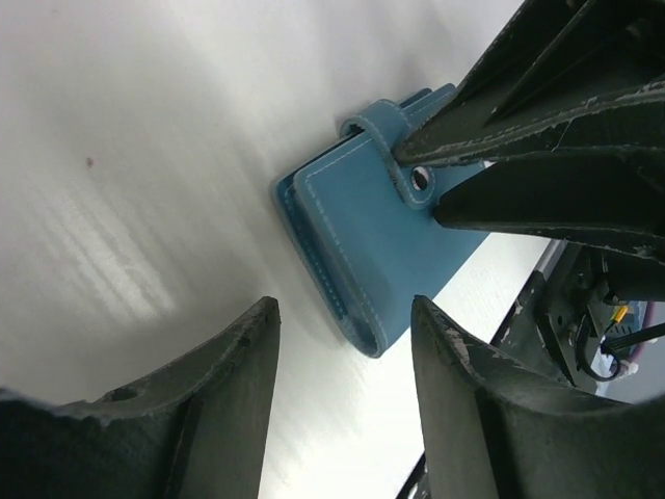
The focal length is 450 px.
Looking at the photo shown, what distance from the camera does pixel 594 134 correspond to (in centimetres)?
11.3

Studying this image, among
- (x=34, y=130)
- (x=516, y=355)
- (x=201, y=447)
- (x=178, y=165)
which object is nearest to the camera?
(x=201, y=447)

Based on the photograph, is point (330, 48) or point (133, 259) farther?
point (330, 48)

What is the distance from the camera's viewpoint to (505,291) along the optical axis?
25.0 cm

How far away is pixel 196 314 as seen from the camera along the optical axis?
0.457 feet

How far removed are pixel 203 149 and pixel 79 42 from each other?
4.2 centimetres

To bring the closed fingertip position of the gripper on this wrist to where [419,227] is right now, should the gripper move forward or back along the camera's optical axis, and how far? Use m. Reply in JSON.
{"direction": "forward", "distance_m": 0.029}

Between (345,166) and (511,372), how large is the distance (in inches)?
3.75

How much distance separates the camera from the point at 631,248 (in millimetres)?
144

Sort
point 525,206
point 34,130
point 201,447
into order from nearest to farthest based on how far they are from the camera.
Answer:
point 201,447
point 34,130
point 525,206

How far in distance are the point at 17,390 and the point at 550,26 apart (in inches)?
7.31

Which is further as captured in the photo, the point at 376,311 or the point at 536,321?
the point at 536,321

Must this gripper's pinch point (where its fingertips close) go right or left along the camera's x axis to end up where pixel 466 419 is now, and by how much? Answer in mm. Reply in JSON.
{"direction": "right", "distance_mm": 19}

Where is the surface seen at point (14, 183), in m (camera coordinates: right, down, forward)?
(-0.078, -0.016, 0.112)

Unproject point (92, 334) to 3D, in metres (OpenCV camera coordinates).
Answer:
(-0.064, 0.023, 0.121)

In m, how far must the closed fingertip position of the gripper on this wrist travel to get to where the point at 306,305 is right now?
0.021

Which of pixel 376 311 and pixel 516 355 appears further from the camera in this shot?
pixel 516 355

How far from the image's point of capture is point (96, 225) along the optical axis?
0.123 m

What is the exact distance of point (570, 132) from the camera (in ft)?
0.385

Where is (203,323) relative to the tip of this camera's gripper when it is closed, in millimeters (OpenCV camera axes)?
(-44, 4, -9)

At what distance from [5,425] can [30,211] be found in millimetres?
97

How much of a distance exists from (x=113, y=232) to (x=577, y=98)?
0.445ft

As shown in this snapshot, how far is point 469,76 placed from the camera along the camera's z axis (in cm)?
15.3

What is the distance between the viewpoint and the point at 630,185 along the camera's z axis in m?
0.142

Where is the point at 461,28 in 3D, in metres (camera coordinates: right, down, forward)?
(0.069, -0.117, 0.235)

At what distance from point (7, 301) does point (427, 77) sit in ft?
0.619

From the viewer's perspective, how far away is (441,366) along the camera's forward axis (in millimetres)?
95
